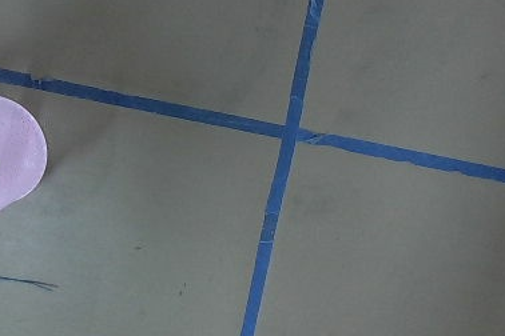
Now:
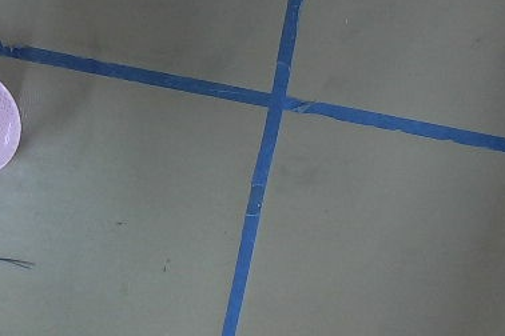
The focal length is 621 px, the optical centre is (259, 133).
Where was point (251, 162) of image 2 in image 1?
[265, 190]
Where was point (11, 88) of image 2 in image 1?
[39, 118]
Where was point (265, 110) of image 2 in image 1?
[279, 141]
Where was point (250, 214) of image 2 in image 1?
[264, 240]
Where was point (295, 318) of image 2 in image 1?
out of view
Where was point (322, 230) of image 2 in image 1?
[333, 257]
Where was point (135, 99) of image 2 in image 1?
[155, 130]
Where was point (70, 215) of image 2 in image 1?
[91, 240]
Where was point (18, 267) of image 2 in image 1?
[40, 289]
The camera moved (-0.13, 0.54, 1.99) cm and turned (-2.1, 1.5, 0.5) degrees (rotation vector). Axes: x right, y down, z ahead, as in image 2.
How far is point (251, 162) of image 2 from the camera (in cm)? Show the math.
Match in image 1: (265, 190)
Lens distortion: small
Without the rotation = (265, 190) rotated by (2.1, -1.5, -0.5) degrees = (249, 167)
Disparity in y = 167 − 162 = 5 px, too small to triangulate
Depth ≈ 43.7 cm
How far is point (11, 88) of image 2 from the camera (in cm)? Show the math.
Match in image 1: (39, 118)
Lens distortion: small
Without the rotation = (39, 118) rotated by (2.1, -1.5, -0.5) degrees = (20, 97)
Disparity in x = 20 − 11 = 9 px, too small to triangulate
Depth ≈ 42.9 cm
